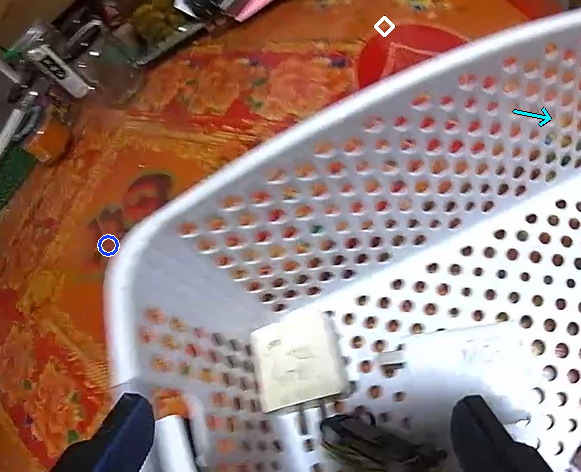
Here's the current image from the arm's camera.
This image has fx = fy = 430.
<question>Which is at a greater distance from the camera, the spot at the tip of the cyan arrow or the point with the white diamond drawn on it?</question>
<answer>the point with the white diamond drawn on it</answer>
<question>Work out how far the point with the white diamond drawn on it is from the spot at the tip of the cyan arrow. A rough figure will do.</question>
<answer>~253 mm</answer>
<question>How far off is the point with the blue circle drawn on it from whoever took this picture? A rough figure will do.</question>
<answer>~412 mm</answer>
